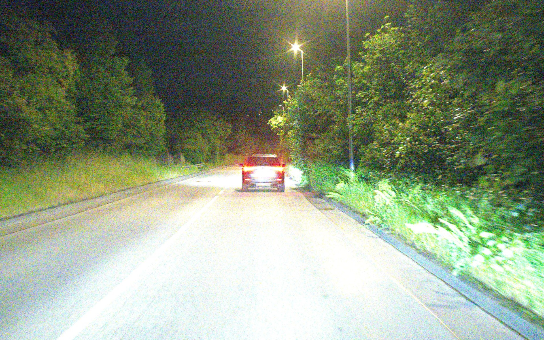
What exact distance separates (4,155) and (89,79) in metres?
9.48

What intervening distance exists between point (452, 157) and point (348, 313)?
7.65 m

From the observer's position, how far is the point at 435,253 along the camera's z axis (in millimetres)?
13372

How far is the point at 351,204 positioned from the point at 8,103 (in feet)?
30.8

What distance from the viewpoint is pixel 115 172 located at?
132ft

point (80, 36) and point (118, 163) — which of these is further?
point (118, 163)

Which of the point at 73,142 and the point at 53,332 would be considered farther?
the point at 73,142

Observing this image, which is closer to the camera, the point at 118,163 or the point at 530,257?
the point at 530,257

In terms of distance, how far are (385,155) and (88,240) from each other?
942cm

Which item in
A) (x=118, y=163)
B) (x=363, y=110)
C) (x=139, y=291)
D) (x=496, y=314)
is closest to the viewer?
(x=496, y=314)

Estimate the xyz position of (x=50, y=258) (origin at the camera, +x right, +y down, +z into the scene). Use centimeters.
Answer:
(-320, 133, 1415)

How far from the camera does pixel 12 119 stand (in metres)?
24.5

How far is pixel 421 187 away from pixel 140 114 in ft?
105

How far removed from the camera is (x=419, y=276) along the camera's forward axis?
1245 centimetres

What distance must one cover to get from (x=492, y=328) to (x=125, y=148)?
1626 inches

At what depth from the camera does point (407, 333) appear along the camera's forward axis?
8.47m

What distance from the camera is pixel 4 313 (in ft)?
30.3

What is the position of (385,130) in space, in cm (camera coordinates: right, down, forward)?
(294, -91, 2468)

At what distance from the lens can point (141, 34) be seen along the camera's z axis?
186 ft

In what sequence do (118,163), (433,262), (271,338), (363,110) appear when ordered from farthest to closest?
(118,163)
(363,110)
(433,262)
(271,338)

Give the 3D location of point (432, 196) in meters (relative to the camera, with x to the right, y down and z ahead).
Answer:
(2.77, 0.51, 16.57)

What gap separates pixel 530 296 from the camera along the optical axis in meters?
8.59

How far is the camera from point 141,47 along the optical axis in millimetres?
55964
